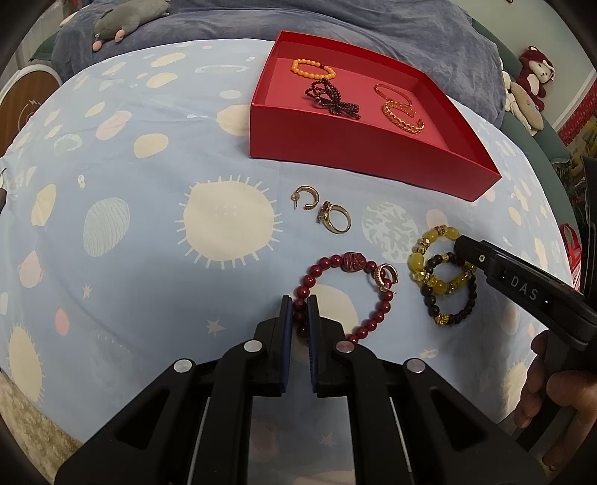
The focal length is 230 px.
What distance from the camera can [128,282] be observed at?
110 mm

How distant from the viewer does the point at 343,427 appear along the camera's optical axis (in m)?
0.099

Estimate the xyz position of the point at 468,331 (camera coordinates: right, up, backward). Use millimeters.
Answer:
(136, -71, -137)

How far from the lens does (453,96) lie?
0.675 meters

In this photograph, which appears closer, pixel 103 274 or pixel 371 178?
pixel 103 274

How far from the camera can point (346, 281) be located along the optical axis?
0.454 ft

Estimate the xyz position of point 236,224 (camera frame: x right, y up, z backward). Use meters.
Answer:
(-0.039, 0.012, -0.140)

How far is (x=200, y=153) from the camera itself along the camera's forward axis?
0.159m

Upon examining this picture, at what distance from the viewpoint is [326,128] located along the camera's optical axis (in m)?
0.138

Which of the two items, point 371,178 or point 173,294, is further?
point 371,178

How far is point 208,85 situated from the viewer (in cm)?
20.4

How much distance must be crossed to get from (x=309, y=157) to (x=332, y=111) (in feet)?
0.294

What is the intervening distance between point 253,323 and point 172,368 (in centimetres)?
5.9

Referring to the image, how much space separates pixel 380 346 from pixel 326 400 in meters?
0.046

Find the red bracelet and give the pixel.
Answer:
(338,299)

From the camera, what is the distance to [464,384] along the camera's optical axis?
0.118 meters

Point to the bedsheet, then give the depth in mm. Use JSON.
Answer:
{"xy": [149, 231], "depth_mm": 126}

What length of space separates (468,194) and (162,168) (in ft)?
0.938
